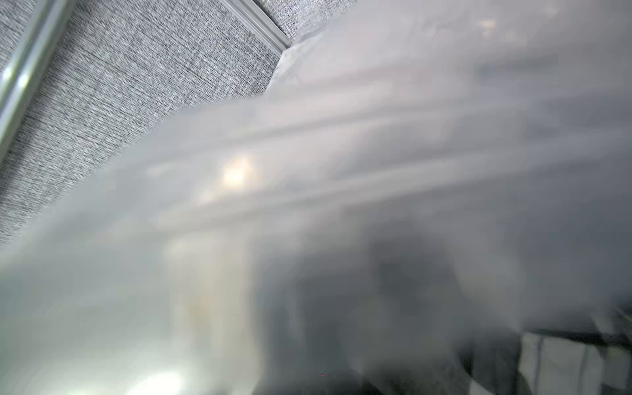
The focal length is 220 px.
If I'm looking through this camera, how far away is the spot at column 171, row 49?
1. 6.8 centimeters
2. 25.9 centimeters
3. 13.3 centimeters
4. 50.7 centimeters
4. 50.7 centimeters
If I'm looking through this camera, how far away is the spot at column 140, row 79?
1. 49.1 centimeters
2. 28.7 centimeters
1. 49.1 centimeters
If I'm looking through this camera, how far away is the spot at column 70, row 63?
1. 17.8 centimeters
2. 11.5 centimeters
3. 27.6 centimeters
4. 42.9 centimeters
4. 42.9 centimeters
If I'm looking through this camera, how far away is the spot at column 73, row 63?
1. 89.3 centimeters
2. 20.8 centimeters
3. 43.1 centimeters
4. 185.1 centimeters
3. 43.1 centimeters
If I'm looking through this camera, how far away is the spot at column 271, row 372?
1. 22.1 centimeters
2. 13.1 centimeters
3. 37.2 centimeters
2. 13.1 centimeters
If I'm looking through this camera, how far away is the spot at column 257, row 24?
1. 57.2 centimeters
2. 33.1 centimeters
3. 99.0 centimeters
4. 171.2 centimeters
1. 57.2 centimeters
